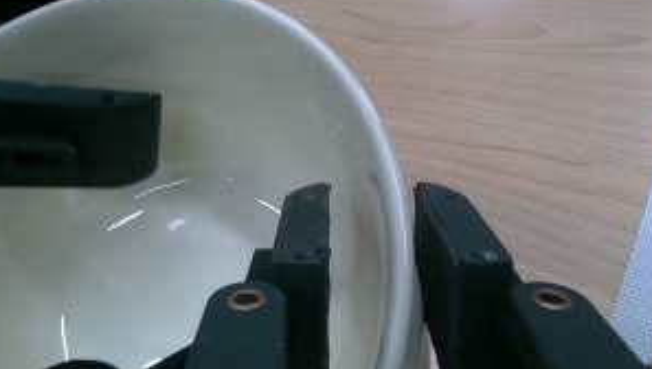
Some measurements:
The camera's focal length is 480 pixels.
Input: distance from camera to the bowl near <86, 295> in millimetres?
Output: ~171 millimetres.
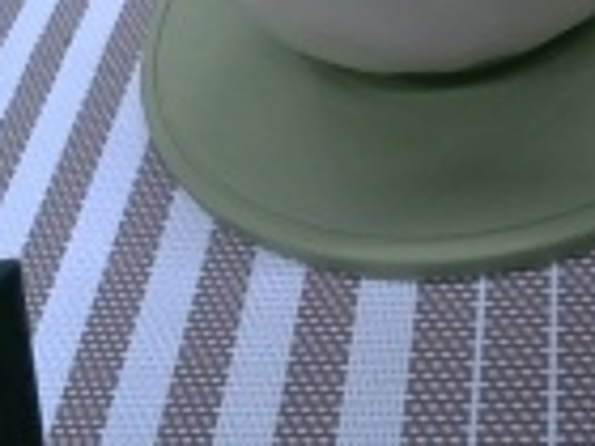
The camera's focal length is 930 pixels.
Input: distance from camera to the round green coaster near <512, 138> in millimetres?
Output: ~176 millimetres.
